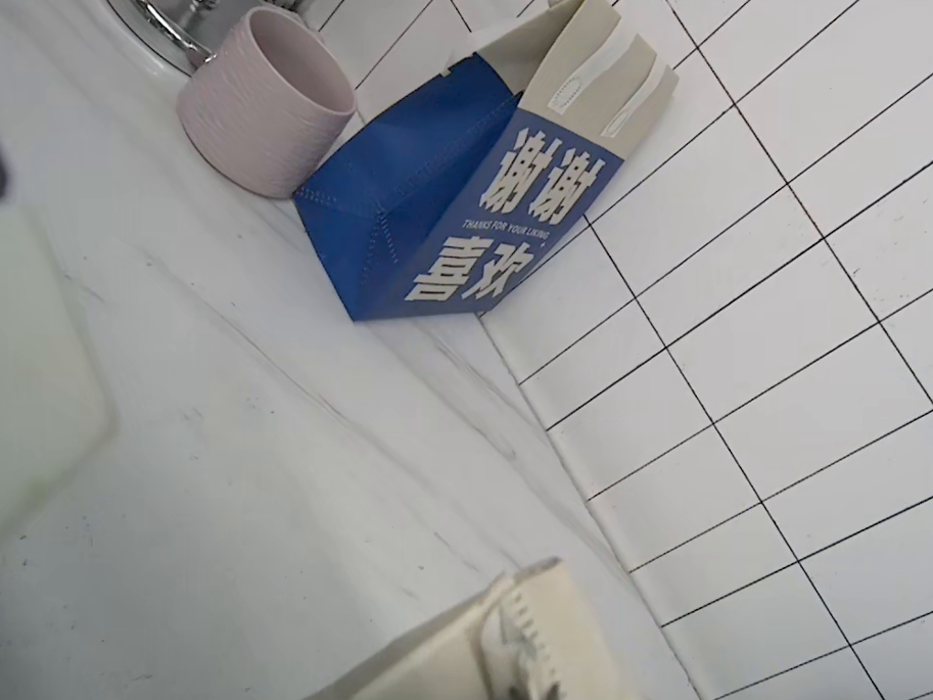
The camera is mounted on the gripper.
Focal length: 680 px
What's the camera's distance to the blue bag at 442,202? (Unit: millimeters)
485 mm
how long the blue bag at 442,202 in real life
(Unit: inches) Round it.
11 in
